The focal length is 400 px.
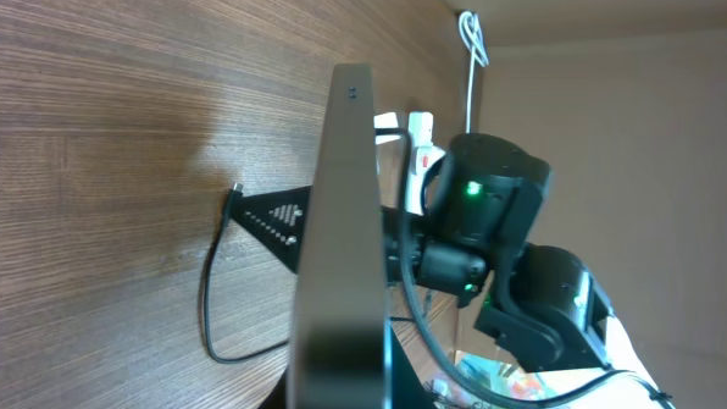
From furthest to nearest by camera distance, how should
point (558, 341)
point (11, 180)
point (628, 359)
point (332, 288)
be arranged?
point (628, 359) → point (558, 341) → point (11, 180) → point (332, 288)

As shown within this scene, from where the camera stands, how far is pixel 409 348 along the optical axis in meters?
0.773

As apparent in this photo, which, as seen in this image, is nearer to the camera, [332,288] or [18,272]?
[332,288]

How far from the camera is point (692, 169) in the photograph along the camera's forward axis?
808mm

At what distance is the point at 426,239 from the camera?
29.6 centimetres

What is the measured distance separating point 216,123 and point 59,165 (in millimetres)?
122

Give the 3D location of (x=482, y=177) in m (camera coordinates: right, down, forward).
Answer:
(0.073, -0.017, 0.247)

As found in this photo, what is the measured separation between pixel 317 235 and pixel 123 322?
0.282 meters

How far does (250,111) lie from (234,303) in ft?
0.596

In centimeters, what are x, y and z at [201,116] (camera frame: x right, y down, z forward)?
(-13.3, -7.2, 32.0)

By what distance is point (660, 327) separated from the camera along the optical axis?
2.777ft

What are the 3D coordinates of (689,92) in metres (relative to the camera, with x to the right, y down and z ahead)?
(0.657, -0.226, 0.801)

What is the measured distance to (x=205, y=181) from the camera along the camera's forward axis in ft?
1.086

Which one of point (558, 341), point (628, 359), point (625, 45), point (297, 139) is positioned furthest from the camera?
point (625, 45)

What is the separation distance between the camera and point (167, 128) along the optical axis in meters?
0.295

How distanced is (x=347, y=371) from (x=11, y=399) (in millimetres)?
288

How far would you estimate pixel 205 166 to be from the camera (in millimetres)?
329

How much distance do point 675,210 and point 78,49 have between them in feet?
3.329

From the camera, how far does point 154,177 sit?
0.956 feet

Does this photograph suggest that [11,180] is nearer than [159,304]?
Yes

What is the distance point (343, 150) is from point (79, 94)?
236 mm

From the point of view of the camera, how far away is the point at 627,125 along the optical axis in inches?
33.60
